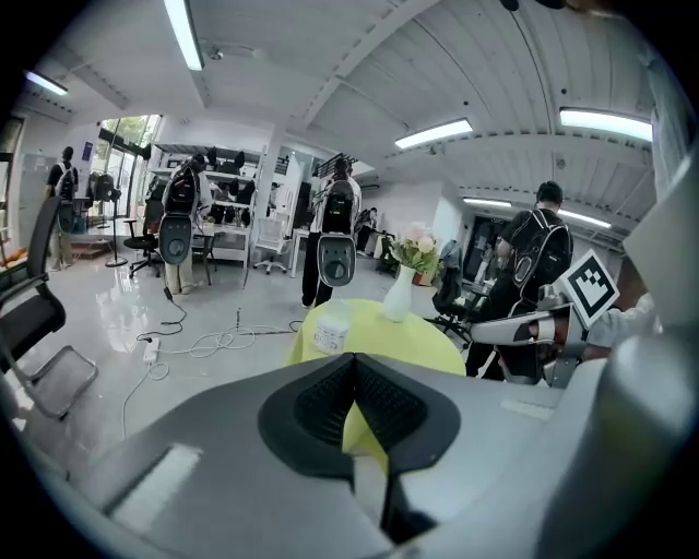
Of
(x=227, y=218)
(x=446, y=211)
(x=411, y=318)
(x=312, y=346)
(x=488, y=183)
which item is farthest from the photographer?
(x=446, y=211)

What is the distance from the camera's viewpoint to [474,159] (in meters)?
2.239

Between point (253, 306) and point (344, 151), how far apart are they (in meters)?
3.402

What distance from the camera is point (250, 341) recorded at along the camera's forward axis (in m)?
1.093

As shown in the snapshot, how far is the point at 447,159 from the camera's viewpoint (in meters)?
2.616

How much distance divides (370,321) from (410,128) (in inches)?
123.06

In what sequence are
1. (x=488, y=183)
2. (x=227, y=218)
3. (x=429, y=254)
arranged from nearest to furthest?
(x=429, y=254), (x=227, y=218), (x=488, y=183)

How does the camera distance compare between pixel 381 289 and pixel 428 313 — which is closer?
pixel 428 313

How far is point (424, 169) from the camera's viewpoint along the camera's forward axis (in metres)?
3.350

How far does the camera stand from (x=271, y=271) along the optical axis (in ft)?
8.512

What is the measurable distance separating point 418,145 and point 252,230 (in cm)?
351.4

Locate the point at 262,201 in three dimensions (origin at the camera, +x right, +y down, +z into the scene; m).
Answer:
(-1.609, -1.358, 2.608)

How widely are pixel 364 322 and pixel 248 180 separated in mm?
2656

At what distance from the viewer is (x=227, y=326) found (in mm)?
1139

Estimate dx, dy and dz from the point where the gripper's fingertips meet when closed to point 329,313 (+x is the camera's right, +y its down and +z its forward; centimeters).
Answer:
(-6.0, 3.2, 25.7)

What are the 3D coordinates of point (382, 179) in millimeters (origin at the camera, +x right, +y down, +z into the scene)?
(969, -3068, 4717)

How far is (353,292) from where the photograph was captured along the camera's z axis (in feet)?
8.580

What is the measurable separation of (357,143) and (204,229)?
10.789 feet

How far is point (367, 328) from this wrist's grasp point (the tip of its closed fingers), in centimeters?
40.0

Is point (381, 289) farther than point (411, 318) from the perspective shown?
Yes

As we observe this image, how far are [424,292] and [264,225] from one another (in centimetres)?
340.8

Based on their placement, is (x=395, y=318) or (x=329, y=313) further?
(x=395, y=318)

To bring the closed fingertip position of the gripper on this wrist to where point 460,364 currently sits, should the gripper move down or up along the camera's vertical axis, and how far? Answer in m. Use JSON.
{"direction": "down", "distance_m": 0.199}

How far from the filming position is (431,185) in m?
3.690

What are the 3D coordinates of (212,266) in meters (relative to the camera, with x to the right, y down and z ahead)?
(-2.163, -0.151, 2.107)

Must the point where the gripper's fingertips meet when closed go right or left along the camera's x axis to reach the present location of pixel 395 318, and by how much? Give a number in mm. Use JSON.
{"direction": "right", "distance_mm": 145}

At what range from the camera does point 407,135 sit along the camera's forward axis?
184.3 centimetres
